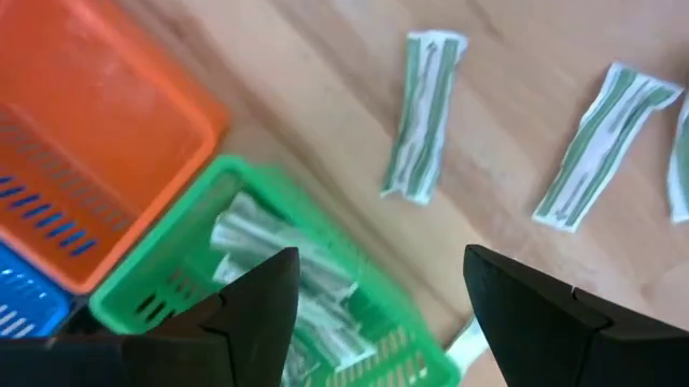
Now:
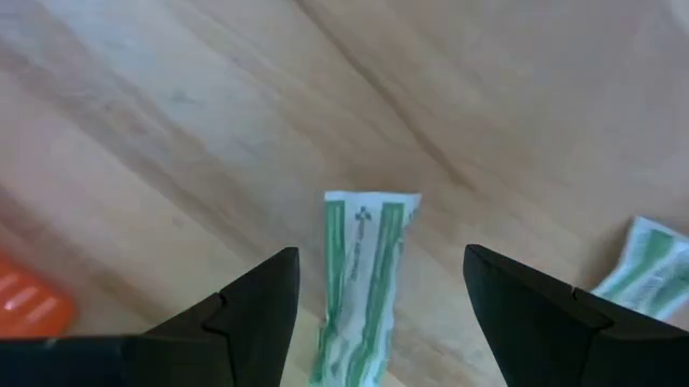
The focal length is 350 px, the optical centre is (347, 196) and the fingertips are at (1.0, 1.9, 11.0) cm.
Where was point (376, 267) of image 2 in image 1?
[436, 89]
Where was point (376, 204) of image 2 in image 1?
[441, 39]
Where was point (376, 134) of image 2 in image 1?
out of view
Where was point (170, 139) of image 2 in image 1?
out of view
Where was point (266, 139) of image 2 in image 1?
out of view
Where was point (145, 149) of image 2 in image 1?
[292, 3]
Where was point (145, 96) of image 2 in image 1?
out of view
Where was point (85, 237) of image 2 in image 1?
[248, 69]
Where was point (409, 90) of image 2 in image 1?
out of view
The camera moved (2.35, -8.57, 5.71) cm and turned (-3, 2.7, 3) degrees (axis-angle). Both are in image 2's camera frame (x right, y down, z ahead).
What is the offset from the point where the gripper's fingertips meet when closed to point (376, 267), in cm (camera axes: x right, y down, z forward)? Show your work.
Same point in image 1: (436, 89)
Lens distortion: small
With the camera's turn undone = (436, 89) rotated by (3, -2.7, -3) degrees = (414, 66)
Disparity in y = 66 - 267 = -201 px
Pixels from centre = 66 - 196 = -130 px
Depth = (focal length * move down - pixels from centre * move ahead) / disparity = (350 * (-8.57) - (-130) * 5.71) / (-201) = (-2999.5 - (-742.3)) / (-201) = -2257.2 / (-201) = 11.2 cm
Right of the camera = (x - centre x) * depth / focal length = (376 - 347) * 11.2 / 350 = 0.9 cm
Down from the camera = (y - centre y) * depth / focal length = (267 - 196) * 11.2 / 350 = 2.3 cm
Offset = (right, down, depth) - fingertips = (0.9, 2.3, 11.2) - (1.0, 1.9, 11.0) = (-0.1, 0.4, 0.2) cm
Between the fingers? yes
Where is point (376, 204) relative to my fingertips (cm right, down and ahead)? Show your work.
Same point in image 1: (441, 39)
Lens distortion: small
With the camera's turn undone = (441, 39) rotated by (3, -2.7, -3) degrees = (417, 14)
Disparity in y = 14 - 204 = -190 px
Pixels from centre = 14 - 196 = -182 px
Depth = (focal length * move down - pixels from centre * move ahead) / disparity = (350 * (-8.57) - (-182) * 5.71) / (-190) = (-2999.5 - (-1039.22)) / (-190) = -1960.28 / (-190) = 10.3 cm
Right of the camera = (x - centre x) * depth / focal length = (376 - 347) * 10.3 / 350 = 0.9 cm
Down from the camera = (y - centre y) * depth / focal length = (204 - 196) * 10.3 / 350 = 0.2 cm
Offset = (right, down, depth) - fingertips = (0.9, 0.2, 10.3) - (1.0, 1.9, 11.0) = (-0.1, -1.7, -0.7) cm
Between the fingers? maybe
